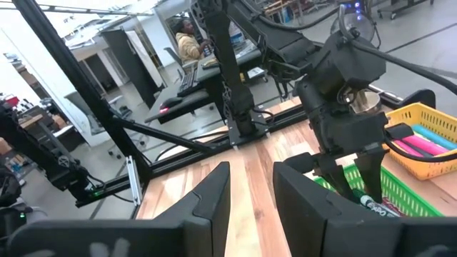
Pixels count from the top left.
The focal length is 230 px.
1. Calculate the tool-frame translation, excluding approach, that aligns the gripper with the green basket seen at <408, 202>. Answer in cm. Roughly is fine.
You'd move 24 cm to the right and 15 cm down.
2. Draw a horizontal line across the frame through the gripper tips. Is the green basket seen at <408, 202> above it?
No.
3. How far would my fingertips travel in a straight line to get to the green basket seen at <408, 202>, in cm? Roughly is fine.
Distance is 33 cm.
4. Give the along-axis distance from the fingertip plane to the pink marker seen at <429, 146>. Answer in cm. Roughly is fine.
Around 26 cm forward.
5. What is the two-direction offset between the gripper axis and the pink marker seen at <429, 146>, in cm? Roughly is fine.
The sideways and vertical offset from the gripper's axis to the pink marker seen at <429, 146> is 33 cm to the right and 11 cm down.
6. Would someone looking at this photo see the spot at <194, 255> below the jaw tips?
Yes.
